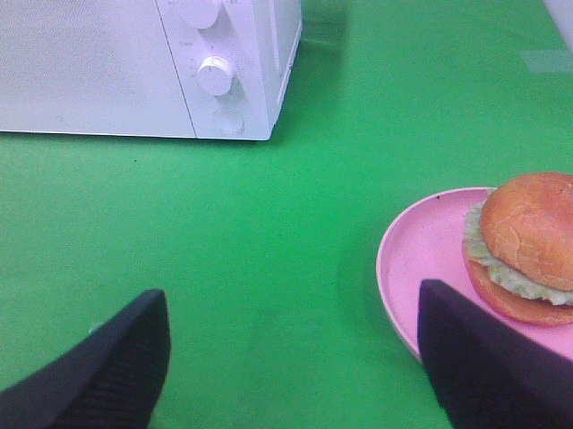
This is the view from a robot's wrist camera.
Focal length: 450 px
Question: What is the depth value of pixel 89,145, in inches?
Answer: 22.0

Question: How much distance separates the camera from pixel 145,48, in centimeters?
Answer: 45.5

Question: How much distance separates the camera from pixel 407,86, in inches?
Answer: 23.8

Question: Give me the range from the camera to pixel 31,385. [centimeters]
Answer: 7.1

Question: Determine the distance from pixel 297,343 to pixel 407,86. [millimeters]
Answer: 389

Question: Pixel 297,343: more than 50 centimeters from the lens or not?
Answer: no

